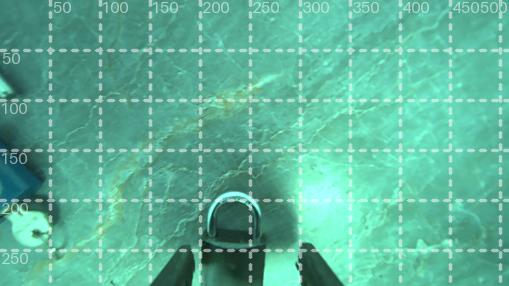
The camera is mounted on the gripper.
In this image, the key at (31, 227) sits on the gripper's left.
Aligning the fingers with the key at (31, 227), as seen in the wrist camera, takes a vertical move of 0.01 meters up.
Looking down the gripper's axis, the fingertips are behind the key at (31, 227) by 0.01 meters.
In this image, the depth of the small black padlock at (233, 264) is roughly 0.09 meters.
